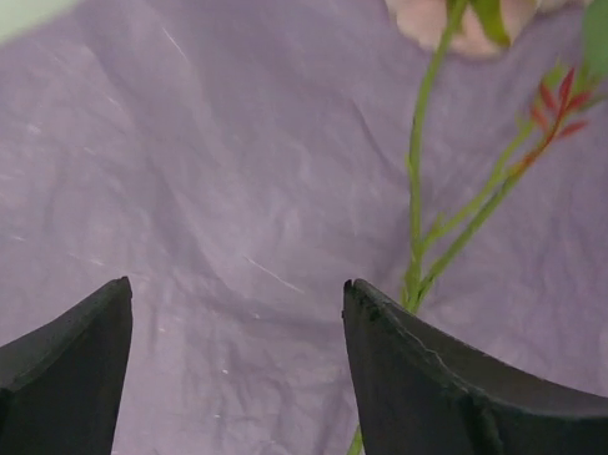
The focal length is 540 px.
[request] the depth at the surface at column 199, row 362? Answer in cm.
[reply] 23.8 cm
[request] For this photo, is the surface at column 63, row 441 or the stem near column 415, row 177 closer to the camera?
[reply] the surface at column 63, row 441
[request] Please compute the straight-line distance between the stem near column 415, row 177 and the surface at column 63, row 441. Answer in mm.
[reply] 198 mm
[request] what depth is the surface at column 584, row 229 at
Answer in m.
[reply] 0.265 m
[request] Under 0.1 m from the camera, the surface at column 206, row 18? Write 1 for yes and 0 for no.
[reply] 0
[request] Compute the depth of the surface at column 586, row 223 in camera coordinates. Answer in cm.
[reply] 26.5 cm
